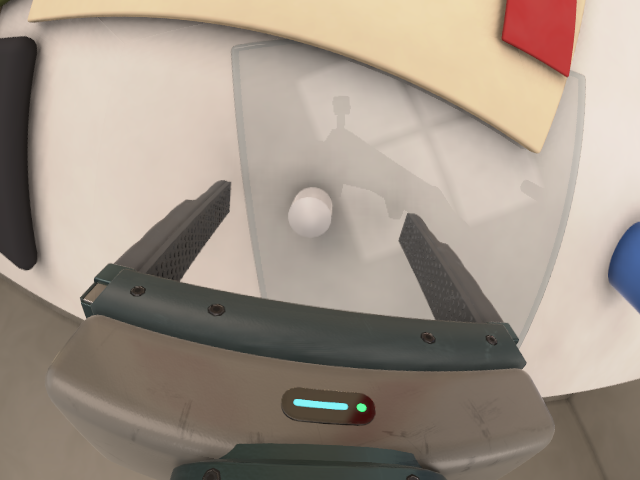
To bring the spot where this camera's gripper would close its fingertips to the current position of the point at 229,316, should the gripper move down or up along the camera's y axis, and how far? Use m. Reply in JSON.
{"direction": "down", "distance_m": 0.040}

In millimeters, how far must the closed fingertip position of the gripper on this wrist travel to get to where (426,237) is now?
79

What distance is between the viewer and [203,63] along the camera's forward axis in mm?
196

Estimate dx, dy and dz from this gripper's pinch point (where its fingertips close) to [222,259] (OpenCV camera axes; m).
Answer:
(-0.095, 0.040, 0.069)

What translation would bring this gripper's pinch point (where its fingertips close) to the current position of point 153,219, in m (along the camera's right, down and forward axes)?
(-0.169, 0.000, 0.055)

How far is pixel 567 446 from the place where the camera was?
45.98 inches

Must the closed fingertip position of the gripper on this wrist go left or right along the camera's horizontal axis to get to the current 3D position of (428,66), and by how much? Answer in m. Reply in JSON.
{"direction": "right", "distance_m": 0.077}

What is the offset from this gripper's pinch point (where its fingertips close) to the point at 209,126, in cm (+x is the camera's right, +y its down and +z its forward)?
(-9.2, -7.5, 1.2)

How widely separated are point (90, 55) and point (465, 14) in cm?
34.2

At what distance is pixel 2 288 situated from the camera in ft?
4.627

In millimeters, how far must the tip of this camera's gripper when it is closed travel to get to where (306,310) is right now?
136

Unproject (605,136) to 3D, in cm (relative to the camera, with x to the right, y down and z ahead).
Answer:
(29.9, -10.8, 18.3)

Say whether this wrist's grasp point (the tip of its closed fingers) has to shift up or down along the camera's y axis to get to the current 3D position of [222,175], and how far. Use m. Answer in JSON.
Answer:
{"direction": "up", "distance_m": 0.036}

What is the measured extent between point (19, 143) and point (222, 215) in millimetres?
323

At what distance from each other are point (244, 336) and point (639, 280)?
1.351 ft

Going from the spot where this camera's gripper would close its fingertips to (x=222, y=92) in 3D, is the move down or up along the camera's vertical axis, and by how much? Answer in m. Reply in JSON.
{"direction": "up", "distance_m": 0.100}

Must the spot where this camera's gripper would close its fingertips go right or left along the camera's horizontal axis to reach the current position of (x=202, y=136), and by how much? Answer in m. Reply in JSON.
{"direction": "left", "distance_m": 0.099}

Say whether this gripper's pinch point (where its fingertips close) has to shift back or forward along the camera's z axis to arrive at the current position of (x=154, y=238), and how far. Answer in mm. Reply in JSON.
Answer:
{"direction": "back", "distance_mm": 95}

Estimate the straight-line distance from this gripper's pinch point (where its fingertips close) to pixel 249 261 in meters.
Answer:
0.104

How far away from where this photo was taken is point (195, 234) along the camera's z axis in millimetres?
142
